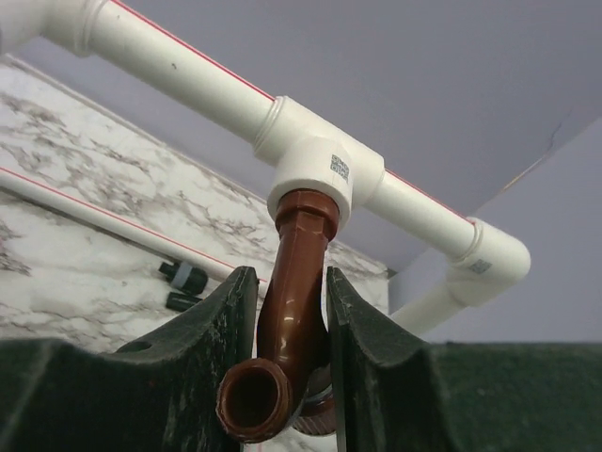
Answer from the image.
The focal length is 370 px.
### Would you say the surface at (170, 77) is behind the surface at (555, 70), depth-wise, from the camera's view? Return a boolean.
false

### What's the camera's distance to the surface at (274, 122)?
~16.6 cm

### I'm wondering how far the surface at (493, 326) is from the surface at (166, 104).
~65.2 cm

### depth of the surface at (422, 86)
~56.3 cm

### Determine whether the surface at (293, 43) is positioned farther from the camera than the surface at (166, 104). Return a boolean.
false

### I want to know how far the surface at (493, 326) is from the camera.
~55.9 cm

